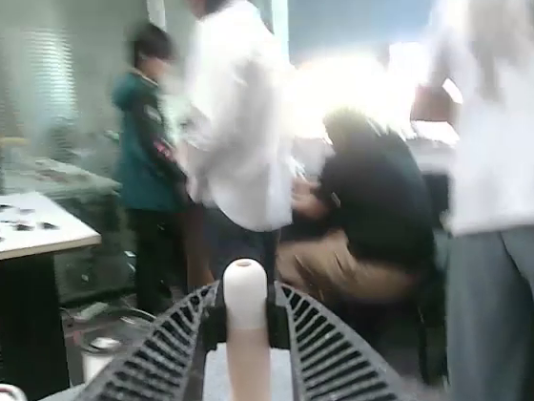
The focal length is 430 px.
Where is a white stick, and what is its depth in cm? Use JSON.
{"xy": [248, 353], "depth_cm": 13.1}
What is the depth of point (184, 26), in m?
2.766
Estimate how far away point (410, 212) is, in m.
1.437
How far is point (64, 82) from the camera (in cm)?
241.8
